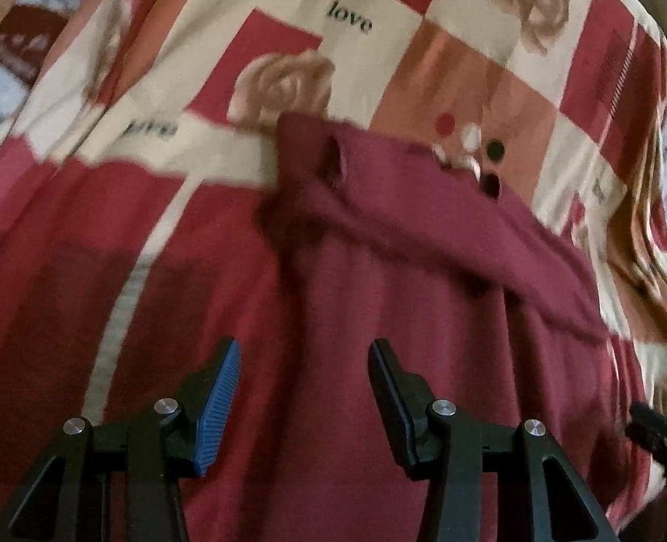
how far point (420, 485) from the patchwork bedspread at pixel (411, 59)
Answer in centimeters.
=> About 40.5 cm.
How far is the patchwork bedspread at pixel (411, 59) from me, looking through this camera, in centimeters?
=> About 31.5 cm from the camera.
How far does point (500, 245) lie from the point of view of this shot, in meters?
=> The camera is 0.245 m from point (500, 245).
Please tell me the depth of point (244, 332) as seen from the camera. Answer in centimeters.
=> The camera is 15.5 cm from point (244, 332).
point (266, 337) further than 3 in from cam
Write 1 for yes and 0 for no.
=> 1
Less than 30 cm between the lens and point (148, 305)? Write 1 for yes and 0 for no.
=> 1
